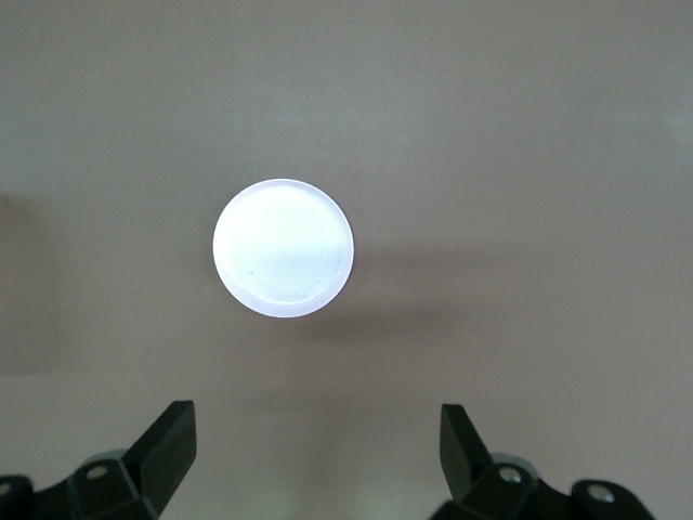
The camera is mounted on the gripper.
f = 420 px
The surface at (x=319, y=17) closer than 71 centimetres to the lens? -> Yes.
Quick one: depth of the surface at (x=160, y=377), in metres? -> 0.595 metres.
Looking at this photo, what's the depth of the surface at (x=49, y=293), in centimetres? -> 57.4 centimetres.
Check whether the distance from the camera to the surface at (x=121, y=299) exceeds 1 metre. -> No.
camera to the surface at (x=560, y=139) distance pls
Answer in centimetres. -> 53.9 centimetres.
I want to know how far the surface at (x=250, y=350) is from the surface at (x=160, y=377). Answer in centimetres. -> 13.7 centimetres.
